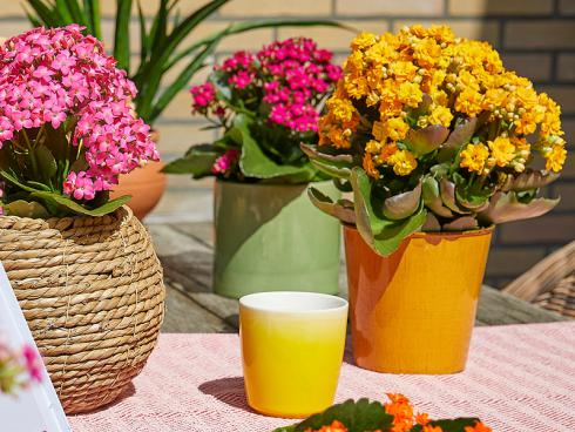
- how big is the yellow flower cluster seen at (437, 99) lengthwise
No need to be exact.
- 0.2m.
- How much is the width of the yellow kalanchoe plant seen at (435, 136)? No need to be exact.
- 0.2m.
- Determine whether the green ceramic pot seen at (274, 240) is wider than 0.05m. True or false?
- True.
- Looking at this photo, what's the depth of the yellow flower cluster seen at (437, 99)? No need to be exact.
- 1.5m.
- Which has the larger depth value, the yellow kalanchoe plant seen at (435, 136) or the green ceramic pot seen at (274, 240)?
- The green ceramic pot.
